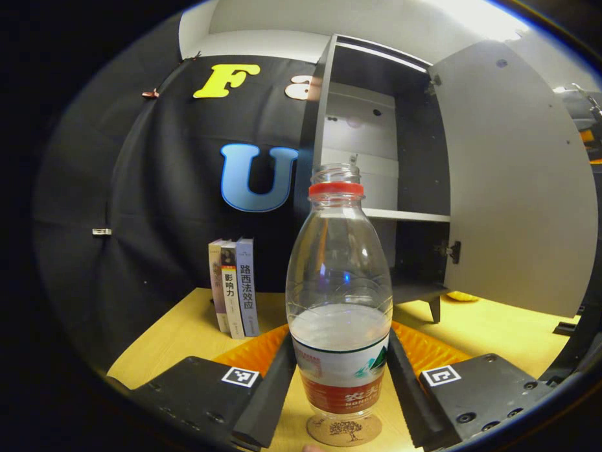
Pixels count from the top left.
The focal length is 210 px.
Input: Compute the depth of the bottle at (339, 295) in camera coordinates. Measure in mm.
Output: 97
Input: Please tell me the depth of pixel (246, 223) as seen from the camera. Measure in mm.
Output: 776
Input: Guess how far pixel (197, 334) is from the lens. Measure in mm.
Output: 403
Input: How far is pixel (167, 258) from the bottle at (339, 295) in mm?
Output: 840
